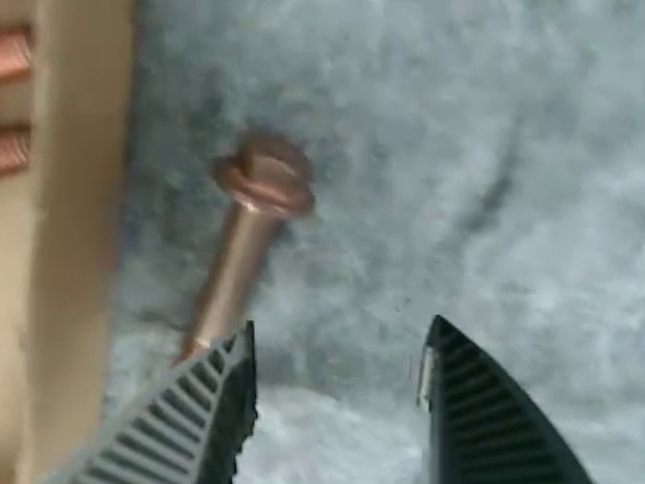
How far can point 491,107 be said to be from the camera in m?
0.119

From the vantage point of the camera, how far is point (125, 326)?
0.149 meters

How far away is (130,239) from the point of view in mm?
143

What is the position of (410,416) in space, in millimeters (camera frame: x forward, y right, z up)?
(141, 20, -39)

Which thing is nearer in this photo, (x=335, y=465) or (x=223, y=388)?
(x=223, y=388)

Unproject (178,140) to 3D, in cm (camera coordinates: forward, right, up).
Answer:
(13.3, -3.0, 2.1)

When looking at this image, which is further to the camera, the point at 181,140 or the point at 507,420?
the point at 181,140

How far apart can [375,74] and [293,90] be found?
16 mm

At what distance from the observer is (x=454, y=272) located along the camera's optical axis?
0.419 feet

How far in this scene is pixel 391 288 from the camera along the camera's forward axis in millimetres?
132

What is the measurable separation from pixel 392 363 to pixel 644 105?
0.070 m

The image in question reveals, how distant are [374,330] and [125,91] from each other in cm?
7.3

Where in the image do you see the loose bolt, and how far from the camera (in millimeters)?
(239, 263), 132 millimeters

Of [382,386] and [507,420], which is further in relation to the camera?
[382,386]

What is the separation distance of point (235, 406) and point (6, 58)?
0.086m

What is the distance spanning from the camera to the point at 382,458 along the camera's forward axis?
14.4 cm

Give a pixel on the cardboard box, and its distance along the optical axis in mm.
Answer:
(77, 214), 129 mm

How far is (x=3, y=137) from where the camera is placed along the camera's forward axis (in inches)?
5.53

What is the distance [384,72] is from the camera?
4.79 inches
